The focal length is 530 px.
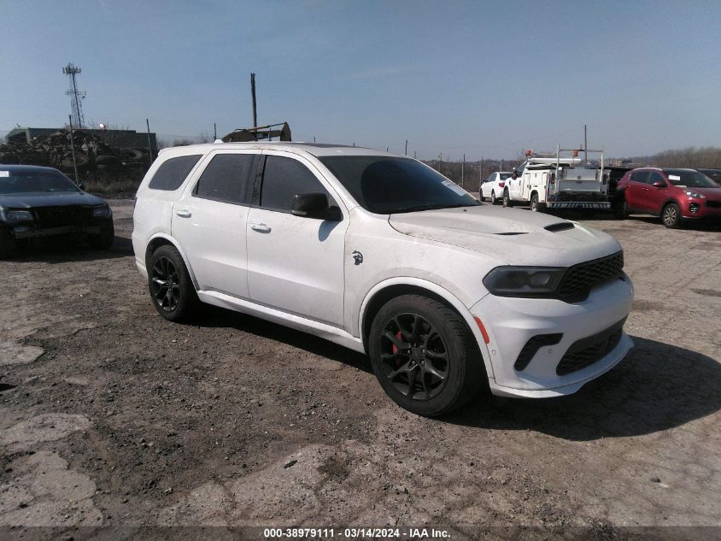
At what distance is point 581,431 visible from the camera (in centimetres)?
321

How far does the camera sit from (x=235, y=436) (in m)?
3.15

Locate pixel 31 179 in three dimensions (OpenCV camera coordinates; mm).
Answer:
(-5985, -1661, 9637)

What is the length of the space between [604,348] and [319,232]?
6.82 feet

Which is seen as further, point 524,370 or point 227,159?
point 227,159

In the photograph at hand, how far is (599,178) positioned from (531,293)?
14100 millimetres

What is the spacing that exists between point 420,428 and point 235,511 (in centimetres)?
124

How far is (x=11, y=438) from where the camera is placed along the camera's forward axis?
122 inches

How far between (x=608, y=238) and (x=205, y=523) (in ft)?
10.3

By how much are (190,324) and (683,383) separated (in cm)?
434

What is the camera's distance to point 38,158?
23745 mm

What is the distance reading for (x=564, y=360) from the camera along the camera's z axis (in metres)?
3.09

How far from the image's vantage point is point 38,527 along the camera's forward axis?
2337mm

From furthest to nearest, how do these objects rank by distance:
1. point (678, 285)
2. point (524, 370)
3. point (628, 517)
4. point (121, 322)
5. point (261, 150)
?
point (678, 285), point (121, 322), point (261, 150), point (524, 370), point (628, 517)

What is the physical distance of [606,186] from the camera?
15.5 metres

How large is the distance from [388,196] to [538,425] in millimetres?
1921

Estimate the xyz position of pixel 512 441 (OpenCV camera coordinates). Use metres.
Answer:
(0.89, 1.00, 3.11)

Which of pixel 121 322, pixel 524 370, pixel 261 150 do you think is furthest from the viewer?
pixel 121 322

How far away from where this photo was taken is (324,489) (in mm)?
2633

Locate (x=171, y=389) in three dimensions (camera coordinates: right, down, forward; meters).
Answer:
(-1.36, 0.85, 3.81)

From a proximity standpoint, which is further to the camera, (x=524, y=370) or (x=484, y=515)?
(x=524, y=370)

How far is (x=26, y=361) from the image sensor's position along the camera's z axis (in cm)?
432

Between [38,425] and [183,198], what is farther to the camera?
[183,198]
